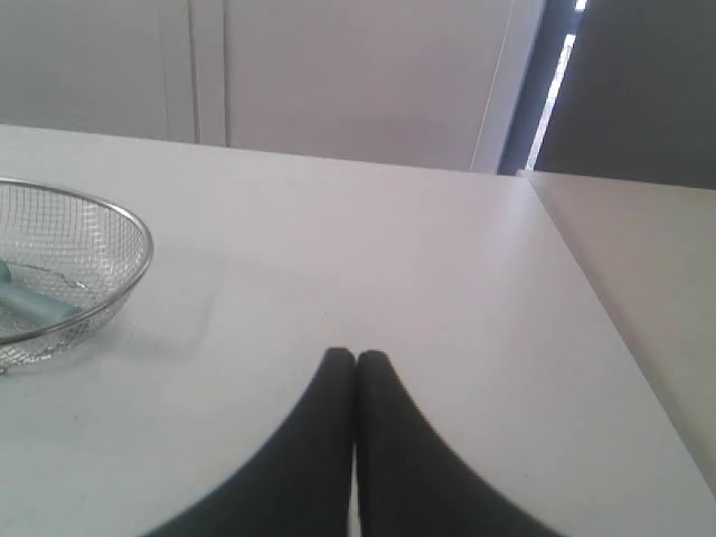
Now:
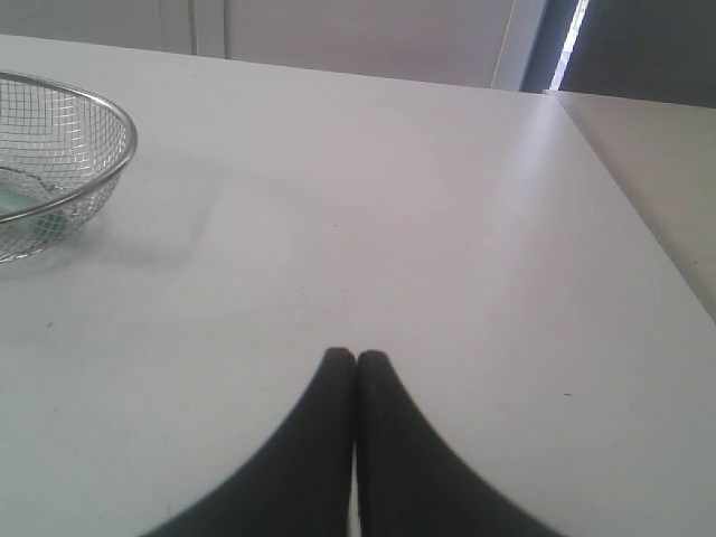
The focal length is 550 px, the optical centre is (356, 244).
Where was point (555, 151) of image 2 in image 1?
[526, 236]
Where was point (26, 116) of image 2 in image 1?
[52, 220]
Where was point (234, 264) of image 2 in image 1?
[236, 356]
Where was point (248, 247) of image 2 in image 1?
[249, 339]
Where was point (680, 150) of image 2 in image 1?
[641, 231]
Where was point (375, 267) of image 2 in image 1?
hidden
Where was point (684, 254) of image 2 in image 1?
[638, 337]
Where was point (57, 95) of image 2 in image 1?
[81, 203]
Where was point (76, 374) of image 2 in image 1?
[101, 466]
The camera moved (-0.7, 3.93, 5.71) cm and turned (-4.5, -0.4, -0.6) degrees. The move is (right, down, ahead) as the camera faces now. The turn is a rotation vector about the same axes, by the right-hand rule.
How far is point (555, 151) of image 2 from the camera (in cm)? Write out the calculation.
Match in image 1: (526, 236)
Lens distortion: small
Without the rotation = (526, 236) rotated by (4.5, 0.4, 0.6) degrees = (531, 194)
Parallax in y = 194 − 151 = 43 px
Pixels from centre = 194 − 244 = -50 px
Depth = (focal length × move down − pixels from centre × move ahead) / parallax = (550 × 3.93 − (-50) × 5.71) / 43 = (2161.5 − (-285.5)) / 43 = 2447 / 43 = 56.9 cm
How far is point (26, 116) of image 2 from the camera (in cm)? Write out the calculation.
Match in image 1: (52, 220)
Lens distortion: small
Without the rotation = (52, 220) rotated by (4.5, 0.4, 0.6) degrees = (55, 173)
Parallax in y = 173 − 116 = 57 px
Pixels from centre = 173 − 244 = -71 px
Depth = (focal length × move down − pixels from centre × move ahead) / parallax = (550 × 3.93 − (-71) × 5.71) / 57 = (2161.5 − (-405.41)) / 57 = 2566.91 / 57 = 45.0 cm
